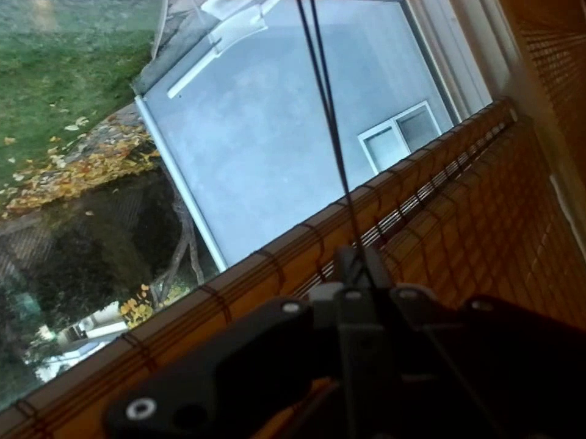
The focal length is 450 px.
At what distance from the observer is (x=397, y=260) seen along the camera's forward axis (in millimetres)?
368

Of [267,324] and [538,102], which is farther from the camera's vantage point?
[538,102]

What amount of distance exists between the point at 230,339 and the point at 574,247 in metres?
0.968

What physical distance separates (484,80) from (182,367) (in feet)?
2.922

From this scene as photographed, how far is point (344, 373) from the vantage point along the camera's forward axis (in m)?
0.089

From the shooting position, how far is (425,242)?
16.27 inches

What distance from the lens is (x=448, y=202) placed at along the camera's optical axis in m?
0.487

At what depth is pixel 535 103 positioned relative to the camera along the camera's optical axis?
0.843m

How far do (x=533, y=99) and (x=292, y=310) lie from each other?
0.883 meters

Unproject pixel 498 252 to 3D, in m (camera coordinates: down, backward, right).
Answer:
(0.042, -0.578, 0.261)

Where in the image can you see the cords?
(339, 152)

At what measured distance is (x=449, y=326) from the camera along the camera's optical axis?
0.106 metres

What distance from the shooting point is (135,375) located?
182mm

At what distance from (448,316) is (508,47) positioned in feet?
2.820

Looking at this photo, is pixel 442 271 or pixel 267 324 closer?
pixel 267 324

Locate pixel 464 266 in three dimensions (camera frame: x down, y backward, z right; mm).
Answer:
(51, -485, 183)

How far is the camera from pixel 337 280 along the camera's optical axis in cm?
15.2
